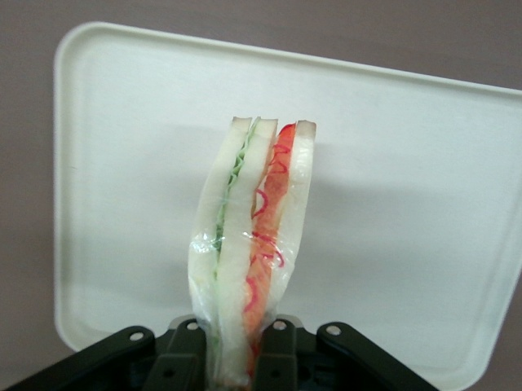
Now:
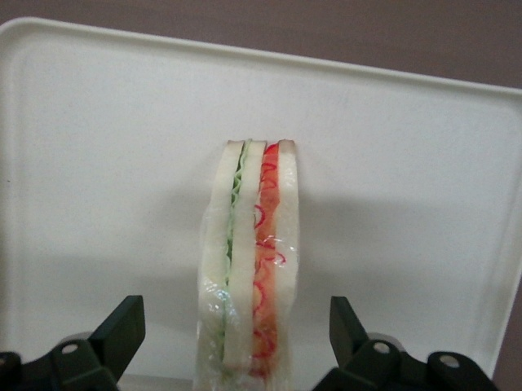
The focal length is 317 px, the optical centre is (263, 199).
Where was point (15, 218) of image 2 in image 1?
[79, 200]
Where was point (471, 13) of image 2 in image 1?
[493, 21]
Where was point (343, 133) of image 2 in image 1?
[372, 129]
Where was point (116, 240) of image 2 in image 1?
[166, 221]
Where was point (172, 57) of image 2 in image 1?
[221, 58]
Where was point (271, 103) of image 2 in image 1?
[308, 101]
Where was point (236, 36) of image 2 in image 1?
[280, 39]
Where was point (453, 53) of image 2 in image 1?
[474, 57]
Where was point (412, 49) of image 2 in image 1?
[437, 53]
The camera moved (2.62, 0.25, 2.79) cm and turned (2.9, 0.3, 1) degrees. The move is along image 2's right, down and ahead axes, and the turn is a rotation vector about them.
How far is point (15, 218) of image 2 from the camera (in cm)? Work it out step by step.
In image 1: (79, 200)
Lens distortion: small
Without the rotation = (79, 200) rotated by (-2.9, -0.3, -1) degrees = (77, 219)
Parallax in x = 77 - 15 = 62 px
Pixels from centre = 77 - 263 = -186 px
Depth = (focal length * move right - pixels from centre * move ahead) / parallax = (317 * 2.62 - (-186) * 2.79) / 62 = (830.54 - (-518.94)) / 62 = 1349.48 / 62 = 21.8 cm
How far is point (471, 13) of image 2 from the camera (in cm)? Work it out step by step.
In image 1: (493, 21)
Lens distortion: small
Without the rotation = (493, 21) rotated by (-2.9, -0.3, -1) degrees = (481, 38)
Parallax in y = 38 - 13 = 25 px
Pixels from centre = 38 - 199 = -161 px
Depth = (focal length * move down - pixels from centre * move ahead) / parallax = (317 * 0.25 - (-161) * 2.79) / 25 = (79.25 - (-449.19)) / 25 = 528.44 / 25 = 21.1 cm
